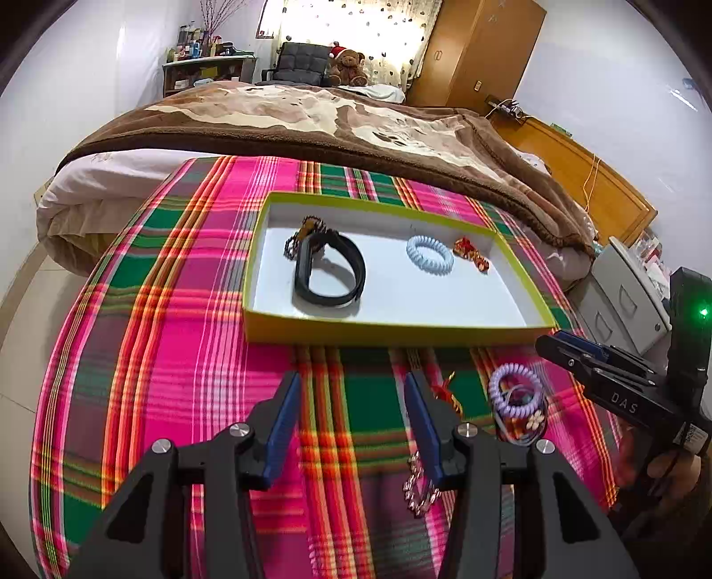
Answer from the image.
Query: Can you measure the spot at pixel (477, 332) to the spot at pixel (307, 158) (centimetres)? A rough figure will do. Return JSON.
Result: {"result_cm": 45}
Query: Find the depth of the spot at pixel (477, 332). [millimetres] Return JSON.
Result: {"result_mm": 193}
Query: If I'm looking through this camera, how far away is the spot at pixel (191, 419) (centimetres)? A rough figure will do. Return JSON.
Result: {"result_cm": 13}
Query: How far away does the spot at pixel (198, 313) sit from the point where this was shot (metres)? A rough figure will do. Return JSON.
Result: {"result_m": 0.17}
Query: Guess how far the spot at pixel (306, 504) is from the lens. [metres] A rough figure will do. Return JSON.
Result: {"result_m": 0.12}
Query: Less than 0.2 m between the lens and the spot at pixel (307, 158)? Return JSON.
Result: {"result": false}
